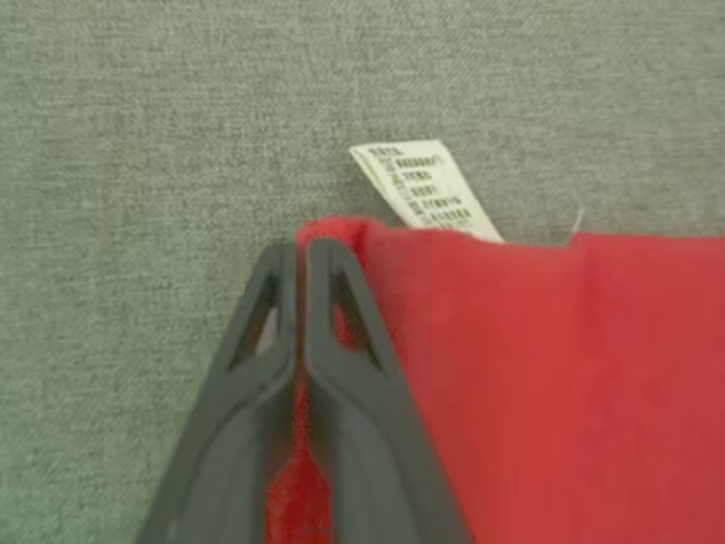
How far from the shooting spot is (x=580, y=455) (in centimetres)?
12.8

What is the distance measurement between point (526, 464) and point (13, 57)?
0.376ft

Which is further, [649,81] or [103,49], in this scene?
[649,81]

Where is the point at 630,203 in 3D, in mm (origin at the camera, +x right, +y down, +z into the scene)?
(52, -14, 143)

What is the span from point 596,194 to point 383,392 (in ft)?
0.26

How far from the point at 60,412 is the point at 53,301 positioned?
1.8 cm

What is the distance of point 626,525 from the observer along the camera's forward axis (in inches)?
5.02

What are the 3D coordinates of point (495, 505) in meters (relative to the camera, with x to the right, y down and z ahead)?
(0.022, 0.038, 0.122)

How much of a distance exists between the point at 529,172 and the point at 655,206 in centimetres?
2.6

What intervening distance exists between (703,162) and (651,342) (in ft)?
0.13

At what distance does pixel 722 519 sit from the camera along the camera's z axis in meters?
0.13

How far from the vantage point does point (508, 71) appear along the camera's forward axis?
143mm

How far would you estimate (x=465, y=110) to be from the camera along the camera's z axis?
0.14m

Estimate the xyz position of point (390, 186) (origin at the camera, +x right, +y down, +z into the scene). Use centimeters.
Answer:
(0.5, -1.6, 13.0)

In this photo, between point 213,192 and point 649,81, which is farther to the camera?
point 649,81

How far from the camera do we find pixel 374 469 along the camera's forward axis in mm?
73

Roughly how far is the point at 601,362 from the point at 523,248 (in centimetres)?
2.5

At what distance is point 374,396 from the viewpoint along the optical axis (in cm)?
8.2

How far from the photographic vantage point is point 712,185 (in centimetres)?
14.9

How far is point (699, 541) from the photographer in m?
0.13
